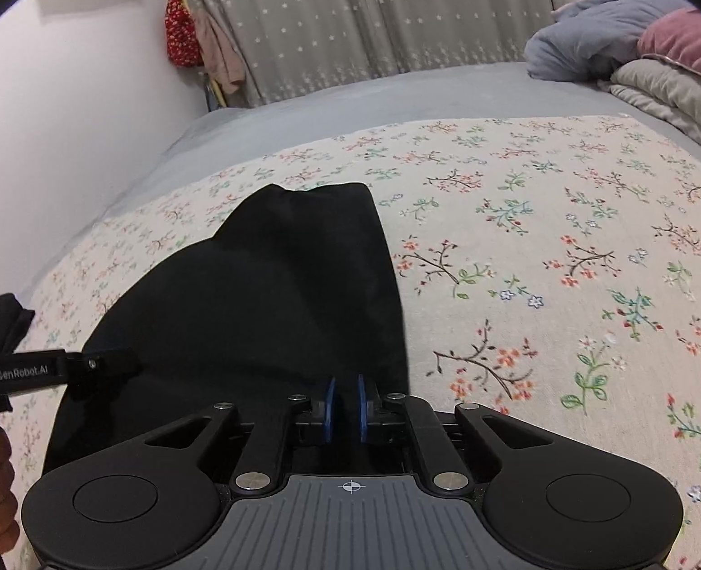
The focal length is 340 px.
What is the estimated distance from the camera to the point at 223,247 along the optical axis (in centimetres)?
24.2

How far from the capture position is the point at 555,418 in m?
0.117

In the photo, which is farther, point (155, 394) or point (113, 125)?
point (113, 125)

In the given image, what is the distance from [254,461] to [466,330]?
0.442 ft

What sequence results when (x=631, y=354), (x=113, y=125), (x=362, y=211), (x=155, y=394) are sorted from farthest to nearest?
(x=113, y=125) → (x=362, y=211) → (x=155, y=394) → (x=631, y=354)

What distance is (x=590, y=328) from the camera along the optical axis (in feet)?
0.462

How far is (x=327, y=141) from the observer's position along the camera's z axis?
49.0 centimetres

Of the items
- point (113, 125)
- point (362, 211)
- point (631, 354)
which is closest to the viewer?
point (631, 354)

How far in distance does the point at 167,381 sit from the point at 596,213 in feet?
1.021

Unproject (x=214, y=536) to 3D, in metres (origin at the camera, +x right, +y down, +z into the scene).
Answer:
(-0.022, 0.039, 0.039)

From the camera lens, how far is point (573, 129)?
0.318 m

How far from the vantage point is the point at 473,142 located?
34.7cm

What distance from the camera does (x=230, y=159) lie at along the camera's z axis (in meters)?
0.608

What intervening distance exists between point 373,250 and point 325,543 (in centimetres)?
16.7

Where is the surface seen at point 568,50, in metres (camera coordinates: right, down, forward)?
(0.449, -0.502, 0.469)

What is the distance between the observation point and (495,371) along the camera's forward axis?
145mm

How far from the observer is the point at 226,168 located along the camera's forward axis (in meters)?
0.568

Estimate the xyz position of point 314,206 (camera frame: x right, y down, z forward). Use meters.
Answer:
(-0.026, -0.055, 0.234)

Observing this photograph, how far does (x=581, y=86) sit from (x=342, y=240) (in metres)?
0.704

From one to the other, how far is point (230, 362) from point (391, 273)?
0.328ft

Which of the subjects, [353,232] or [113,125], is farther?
[113,125]

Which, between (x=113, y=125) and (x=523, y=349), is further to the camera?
(x=113, y=125)

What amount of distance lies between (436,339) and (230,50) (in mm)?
2380
